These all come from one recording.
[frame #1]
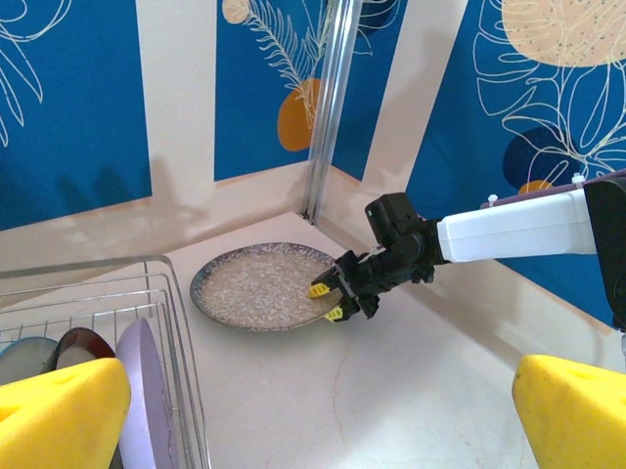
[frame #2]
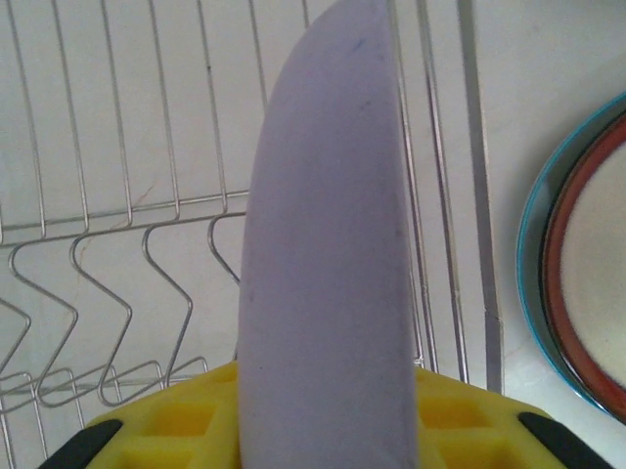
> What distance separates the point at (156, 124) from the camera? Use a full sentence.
From the viewpoint of this photo, the point at (156, 124) is 9.5 in away.
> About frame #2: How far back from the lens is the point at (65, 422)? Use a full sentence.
The scene depth at the point at (65, 422) is 10.9 in.
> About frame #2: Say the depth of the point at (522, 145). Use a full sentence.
Measured from the camera, the point at (522, 145) is 8.9 in away.
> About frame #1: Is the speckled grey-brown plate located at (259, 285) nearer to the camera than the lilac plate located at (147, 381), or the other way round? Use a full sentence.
In the depth comparison of the lilac plate located at (147, 381) and the speckled grey-brown plate located at (259, 285), the closer one is the lilac plate.
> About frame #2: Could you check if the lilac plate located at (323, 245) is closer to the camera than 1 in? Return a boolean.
False
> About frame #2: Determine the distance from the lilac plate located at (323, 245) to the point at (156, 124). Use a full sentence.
The actual distance between the lilac plate located at (323, 245) and the point at (156, 124) is close to 8.7 in.
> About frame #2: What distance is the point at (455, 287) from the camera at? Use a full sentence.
The distance between the lens and the point at (455, 287) is 9.4 in.
